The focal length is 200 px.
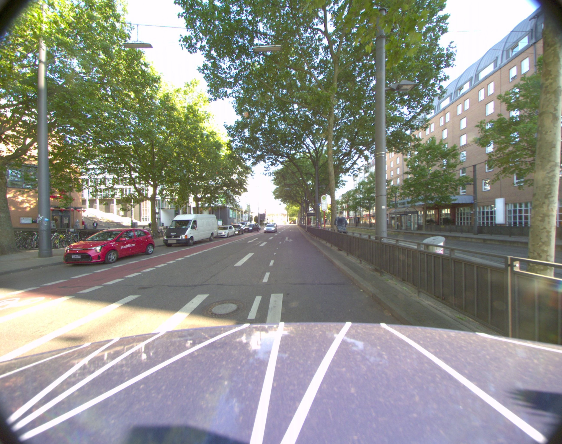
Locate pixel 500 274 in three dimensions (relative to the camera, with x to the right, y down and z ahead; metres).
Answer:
(2.28, 0.52, 2.05)

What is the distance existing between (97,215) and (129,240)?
62833 mm

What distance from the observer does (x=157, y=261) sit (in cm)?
929

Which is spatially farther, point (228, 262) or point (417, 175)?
point (417, 175)

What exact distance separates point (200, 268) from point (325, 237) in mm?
7400

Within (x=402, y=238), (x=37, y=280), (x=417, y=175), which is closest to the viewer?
(x=37, y=280)

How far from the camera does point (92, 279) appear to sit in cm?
640

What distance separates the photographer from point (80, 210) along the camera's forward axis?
31.6 m

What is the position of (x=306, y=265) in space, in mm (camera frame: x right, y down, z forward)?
(953, 1574, 7615)

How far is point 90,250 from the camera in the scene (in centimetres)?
784

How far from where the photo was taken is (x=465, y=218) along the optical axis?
108 feet

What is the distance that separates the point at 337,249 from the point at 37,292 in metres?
9.95

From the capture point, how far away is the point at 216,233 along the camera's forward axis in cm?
1977

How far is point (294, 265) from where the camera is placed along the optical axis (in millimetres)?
7602

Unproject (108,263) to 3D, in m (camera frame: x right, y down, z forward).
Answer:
(-7.25, 1.66, 8.23)

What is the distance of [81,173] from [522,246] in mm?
35018

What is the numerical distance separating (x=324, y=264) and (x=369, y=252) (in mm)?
2382

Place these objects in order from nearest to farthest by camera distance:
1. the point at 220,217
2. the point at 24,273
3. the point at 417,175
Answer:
1. the point at 24,273
2. the point at 417,175
3. the point at 220,217

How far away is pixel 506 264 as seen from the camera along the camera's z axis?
7.63m

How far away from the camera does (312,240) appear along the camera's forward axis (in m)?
16.1

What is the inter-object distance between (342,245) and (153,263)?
330 inches

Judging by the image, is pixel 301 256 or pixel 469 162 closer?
pixel 301 256

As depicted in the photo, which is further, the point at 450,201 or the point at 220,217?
the point at 220,217
